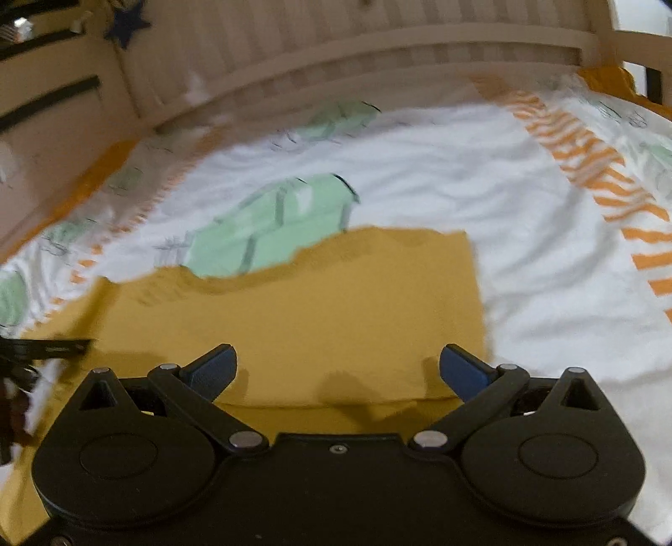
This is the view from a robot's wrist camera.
* **real distance pixel x=140, y=97 to pixel x=178, y=68:** 23.5 cm
* **pixel x=178, y=68 depth from viewpoint:** 89.9 cm
* **direct distance pixel x=546, y=337–pixel x=515, y=306:** 3.0 cm
